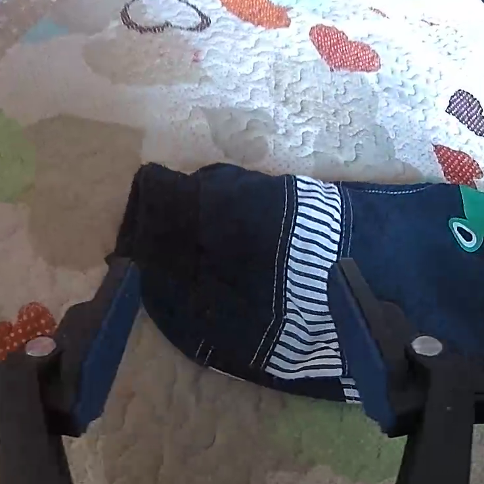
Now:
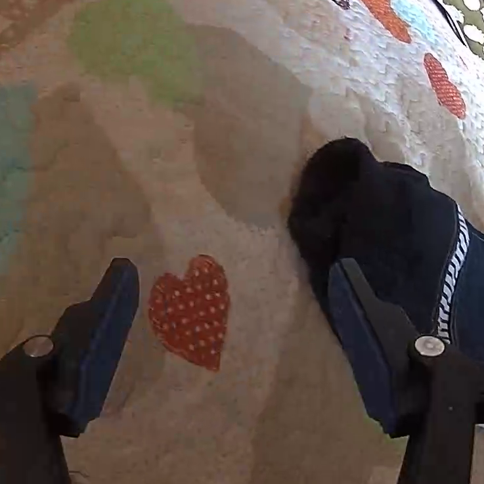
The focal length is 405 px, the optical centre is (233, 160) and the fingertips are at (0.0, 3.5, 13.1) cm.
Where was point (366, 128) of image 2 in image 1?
[214, 138]
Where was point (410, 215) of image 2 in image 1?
[198, 214]
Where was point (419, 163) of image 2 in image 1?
[298, 144]
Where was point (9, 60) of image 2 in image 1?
out of view
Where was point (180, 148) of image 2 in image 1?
[16, 229]
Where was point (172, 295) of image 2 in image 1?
[8, 336]
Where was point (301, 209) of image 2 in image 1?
[119, 243]
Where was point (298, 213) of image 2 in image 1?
[118, 246]
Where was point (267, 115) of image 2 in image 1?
[97, 172]
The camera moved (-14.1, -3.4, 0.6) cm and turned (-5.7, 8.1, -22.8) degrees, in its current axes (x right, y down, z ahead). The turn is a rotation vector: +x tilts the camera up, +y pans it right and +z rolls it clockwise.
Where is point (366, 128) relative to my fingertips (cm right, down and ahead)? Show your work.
Match in image 1: (214, 138)
Lens distortion: small
Corrected for the turn = (214, 138) rotated by (5.7, -8.1, 22.8) degrees = (175, 80)
Shift in x = 175 - 366 = -191 px
Pixels from centre = 175 - 233 = -58 px
Depth = (focal length * move right - pixels from centre * move ahead) / shift = (405 * (-14.1) - (-58) * 0.6) / (-191) = (-5710.5 - (-34.8)) / (-191) = -5675.7 / (-191) = 29.7 cm
Right of the camera ~ 10.1 cm
Down from the camera ~ -2.5 cm
Offset = (right, down, depth) - fingertips = (10.1, -2.5, 29.7) - (0.0, 3.5, 13.1) = (10.1, -6.0, 16.6) cm
Between the fingers? no
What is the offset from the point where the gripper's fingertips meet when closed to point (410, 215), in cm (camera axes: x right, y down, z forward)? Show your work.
Match in image 1: (198, 214)
Lens distortion: large, but it has little effect on this depth
Corrected for the turn = (198, 214) rotated by (5.7, -8.1, 22.8) degrees = (130, 146)
Shift in x = 130 - 410 = -280 px
Pixels from centre = 130 - 233 = -103 px
Depth = (focal length * move right - pixels from centre * move ahead) / shift = (405 * (-14.1) - (-103) * 0.6) / (-280) = (-5710.5 - (-61.8)) / (-280) = -5648.7 / (-280) = 20.2 cm
Right of the camera ~ 9.5 cm
Down from the camera ~ 2.9 cm
Offset = (right, down, depth) - fingertips = (9.5, 2.9, 20.2) - (0.0, 3.5, 13.1) = (9.5, -0.6, 7.1) cm
Between the fingers? no
